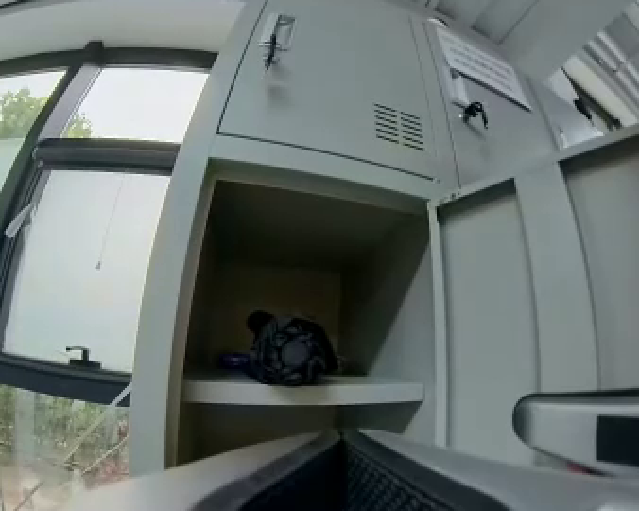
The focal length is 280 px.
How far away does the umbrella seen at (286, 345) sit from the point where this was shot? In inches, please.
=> 9.7
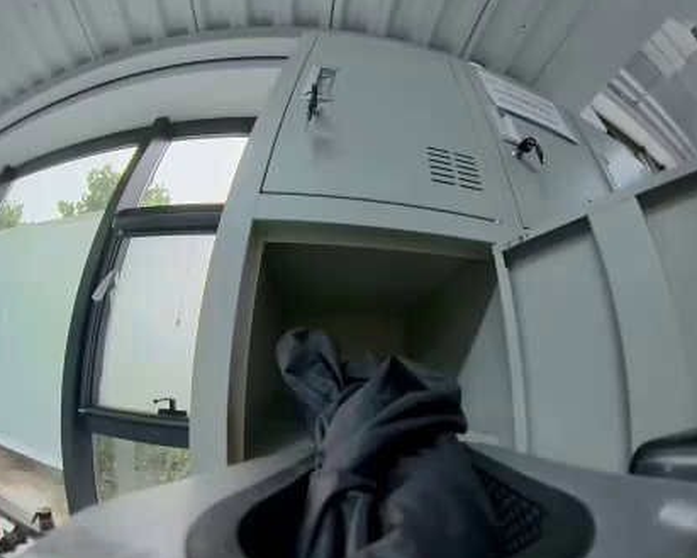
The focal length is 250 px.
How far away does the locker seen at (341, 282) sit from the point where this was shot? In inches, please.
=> 17.0
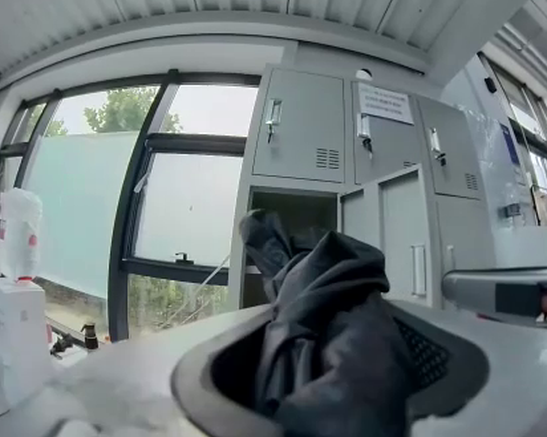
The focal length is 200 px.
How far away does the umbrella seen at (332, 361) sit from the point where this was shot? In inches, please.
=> 2.7
